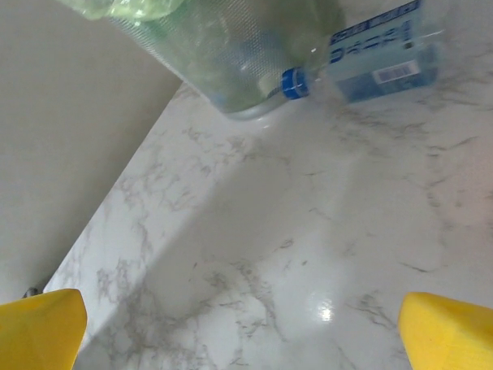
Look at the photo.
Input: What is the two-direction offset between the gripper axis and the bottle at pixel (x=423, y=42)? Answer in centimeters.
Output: right 13.2 cm, up 6.9 cm
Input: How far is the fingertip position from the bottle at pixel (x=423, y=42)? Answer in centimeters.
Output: 23.8 cm
